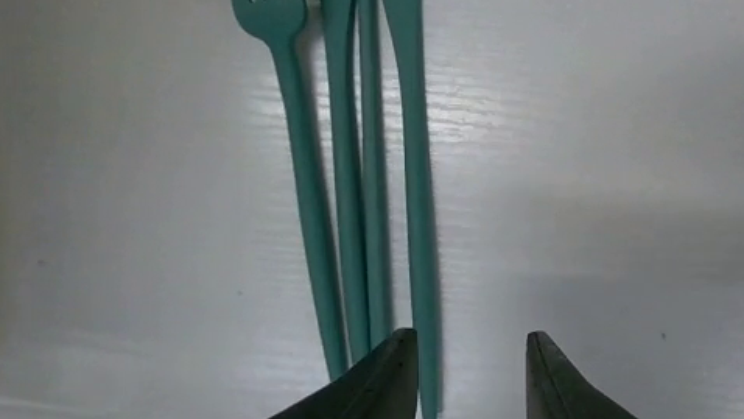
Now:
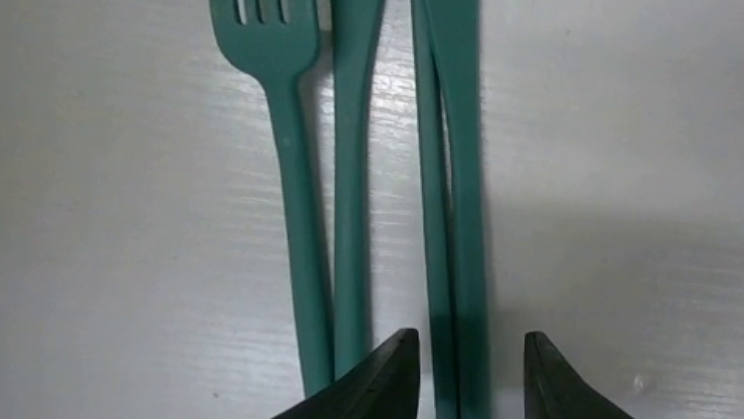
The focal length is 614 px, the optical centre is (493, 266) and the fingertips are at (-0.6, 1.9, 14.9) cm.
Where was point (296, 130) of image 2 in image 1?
[295, 84]
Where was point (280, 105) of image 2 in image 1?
[281, 59]
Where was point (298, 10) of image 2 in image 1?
out of view
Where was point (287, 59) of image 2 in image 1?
[284, 22]
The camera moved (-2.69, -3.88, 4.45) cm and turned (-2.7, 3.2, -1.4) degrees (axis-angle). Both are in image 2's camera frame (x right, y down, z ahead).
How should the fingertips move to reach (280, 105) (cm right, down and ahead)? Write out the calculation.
In image 1: (281, 59)
Lens distortion: small
With the camera's turn undone = (281, 59) rotated by (2.7, -3.2, 1.4) degrees = (243, 16)
Disparity in y = 16 - 105 = -89 px
Pixels from centre = 16 - 266 = -250 px
Depth = (focal length * move down - pixels from centre * move ahead) / disparity = (614 * (-3.88) - (-250) * 4.45) / (-89) = (-2382.32 - (-1112.5)) / (-89) = -1269.82 / (-89) = 14.3 cm
Right of the camera = (x - centre x) * depth / focal length = (280 - 493) * 14.3 / 614 = -5.0 cm
Down from the camera = (y - centre y) * depth / focal length = (105 - 266) * 14.3 / 614 = -3.7 cm
From the fingertips = (right, down, depth) - fingertips = (-5.0, -3.7, 14.3) - (-0.6, 1.9, 14.9) = (-4.4, -5.6, -0.6) cm
Between the fingers? no
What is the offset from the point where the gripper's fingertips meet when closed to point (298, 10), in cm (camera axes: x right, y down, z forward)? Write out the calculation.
In image 1: out of view, so can't triangulate
Depth by eye ≈ 13.2 cm
Right of the camera = (x - centre x) * depth / focal length = (298 - 493) * 13.2 / 614 = -4.2 cm
Down from the camera = (y - centre y) * depth / focal length = (10 - 266) * 13.2 / 614 = -5.5 cm
From the fingertips = (right, down, depth) - fingertips = (-4.2, -5.5, 13.2) - (-0.6, 1.9, 14.9) = (-3.6, -7.4, -1.7) cm
Between the fingers? no
